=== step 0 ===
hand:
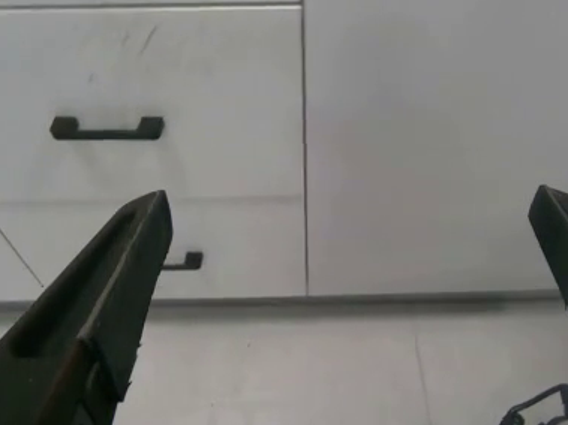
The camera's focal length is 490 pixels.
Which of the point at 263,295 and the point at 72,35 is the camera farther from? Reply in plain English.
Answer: The point at 263,295 is farther.
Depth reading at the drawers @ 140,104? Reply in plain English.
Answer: Maybe 45.6 centimetres.
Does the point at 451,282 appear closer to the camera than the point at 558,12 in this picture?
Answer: no
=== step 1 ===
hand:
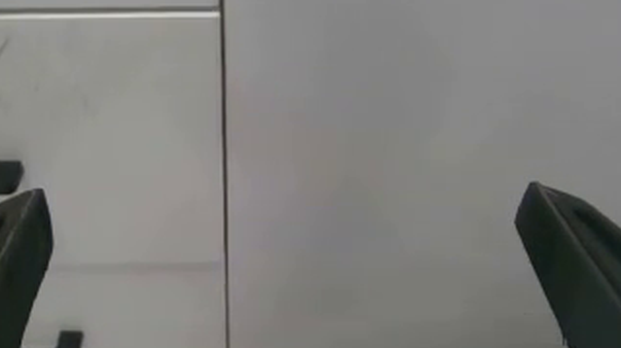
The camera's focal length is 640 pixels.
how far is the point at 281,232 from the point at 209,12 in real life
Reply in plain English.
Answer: I'd say 18.9 centimetres.
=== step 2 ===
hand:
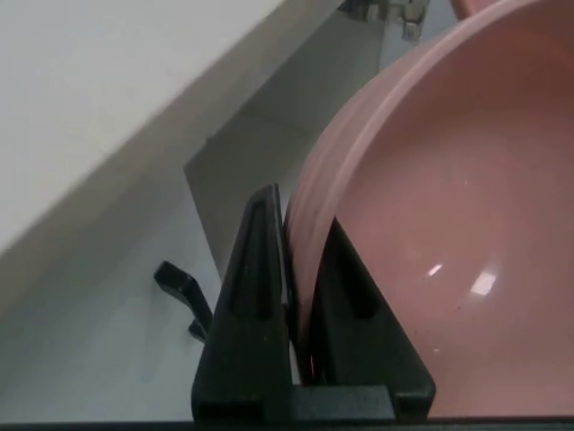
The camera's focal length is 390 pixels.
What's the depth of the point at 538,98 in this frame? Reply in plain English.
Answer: Depth: 13.0 centimetres.
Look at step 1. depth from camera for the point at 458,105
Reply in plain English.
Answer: Approximately 41.7 centimetres.
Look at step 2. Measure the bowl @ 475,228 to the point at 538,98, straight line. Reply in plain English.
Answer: My estimate is 4.9 centimetres.
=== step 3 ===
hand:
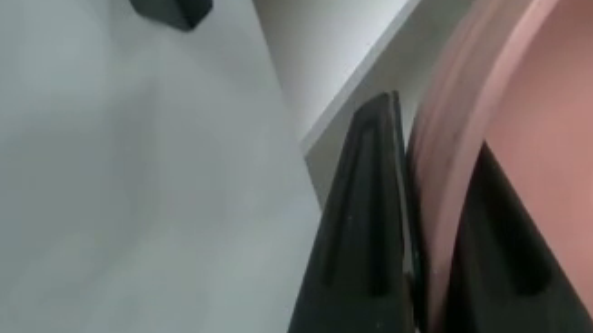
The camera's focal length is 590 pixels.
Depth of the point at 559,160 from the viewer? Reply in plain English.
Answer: 13.4 centimetres from the camera.
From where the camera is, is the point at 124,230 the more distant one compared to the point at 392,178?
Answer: yes
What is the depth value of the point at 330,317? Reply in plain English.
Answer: The point at 330,317 sits about 7.4 centimetres away.
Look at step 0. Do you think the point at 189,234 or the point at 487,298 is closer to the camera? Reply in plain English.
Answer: The point at 189,234 sits closer.
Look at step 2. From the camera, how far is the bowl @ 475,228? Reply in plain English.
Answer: About 15.3 centimetres from the camera.
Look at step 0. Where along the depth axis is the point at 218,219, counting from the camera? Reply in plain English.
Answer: About 57.6 centimetres from the camera.
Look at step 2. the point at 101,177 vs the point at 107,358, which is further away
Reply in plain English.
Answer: The point at 107,358.
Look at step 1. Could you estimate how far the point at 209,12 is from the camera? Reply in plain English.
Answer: Around 34.8 centimetres.
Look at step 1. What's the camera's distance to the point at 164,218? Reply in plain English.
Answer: The camera is 45.4 centimetres from the point at 164,218.
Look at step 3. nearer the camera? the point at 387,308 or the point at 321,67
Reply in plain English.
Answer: The closer one is the point at 387,308.
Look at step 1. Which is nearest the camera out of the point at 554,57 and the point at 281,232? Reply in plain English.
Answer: The point at 554,57.
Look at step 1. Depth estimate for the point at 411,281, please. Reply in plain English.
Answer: Looks like 54.7 centimetres.
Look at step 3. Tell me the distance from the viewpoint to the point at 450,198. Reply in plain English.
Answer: It's about 8.2 centimetres away.
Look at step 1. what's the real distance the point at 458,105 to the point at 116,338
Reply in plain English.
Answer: I'd say 36.4 centimetres.
